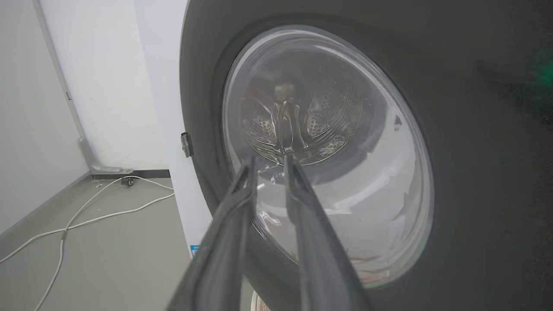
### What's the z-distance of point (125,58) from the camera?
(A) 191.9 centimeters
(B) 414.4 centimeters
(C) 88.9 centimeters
C

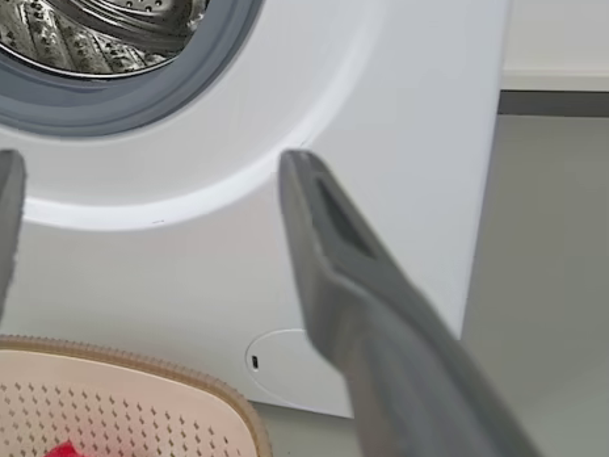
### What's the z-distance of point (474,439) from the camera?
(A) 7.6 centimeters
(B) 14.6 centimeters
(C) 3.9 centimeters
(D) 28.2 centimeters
A

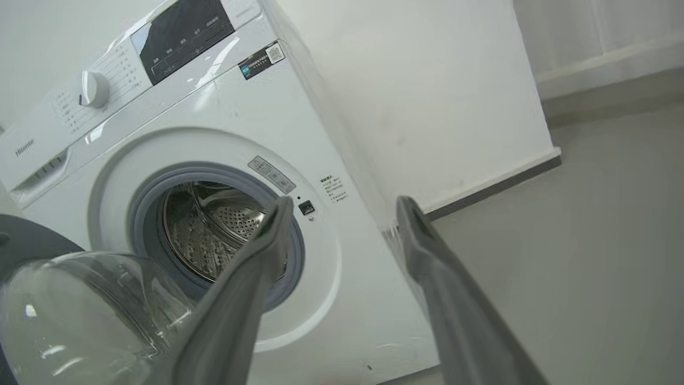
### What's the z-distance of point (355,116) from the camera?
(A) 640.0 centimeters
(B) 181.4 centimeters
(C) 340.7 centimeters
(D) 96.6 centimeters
D

